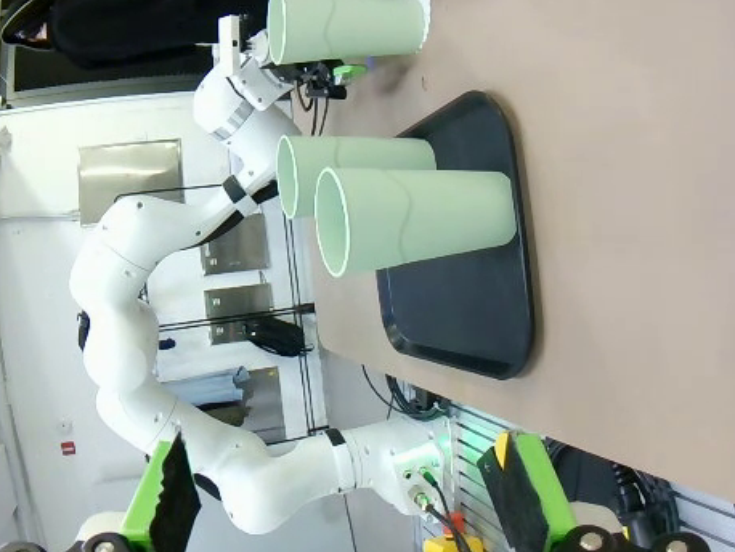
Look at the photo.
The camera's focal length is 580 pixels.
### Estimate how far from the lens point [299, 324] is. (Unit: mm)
roughly 4326 millimeters

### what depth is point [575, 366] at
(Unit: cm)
roughly 43.8 centimeters

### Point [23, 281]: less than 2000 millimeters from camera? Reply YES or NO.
NO

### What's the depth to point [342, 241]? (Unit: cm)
roughly 49.1 centimeters

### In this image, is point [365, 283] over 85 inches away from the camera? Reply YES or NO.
NO

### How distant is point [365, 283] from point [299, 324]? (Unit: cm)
roughly 350.1 centimeters

